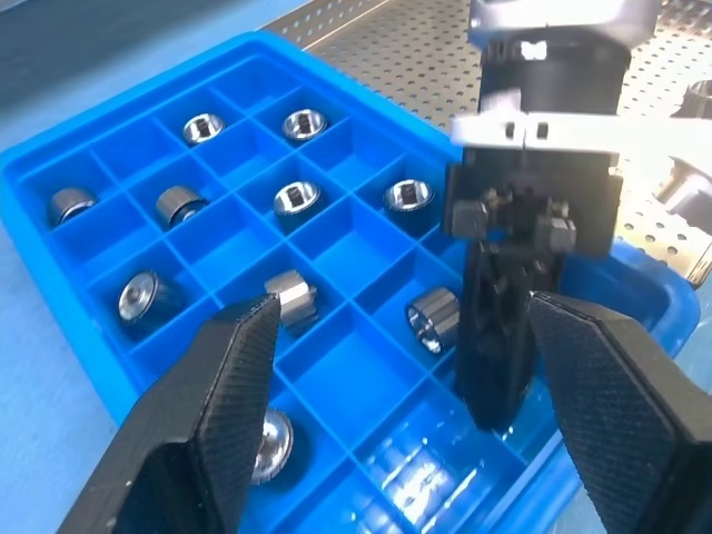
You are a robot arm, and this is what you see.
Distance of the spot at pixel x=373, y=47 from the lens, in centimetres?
45.3 cm.
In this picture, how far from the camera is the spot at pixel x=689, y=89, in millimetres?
359 mm.
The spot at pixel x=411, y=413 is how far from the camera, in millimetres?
218 mm.
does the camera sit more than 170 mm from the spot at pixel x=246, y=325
No.
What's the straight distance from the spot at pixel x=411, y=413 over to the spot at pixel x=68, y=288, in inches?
7.6 in.
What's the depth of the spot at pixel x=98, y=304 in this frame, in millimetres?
246 mm.
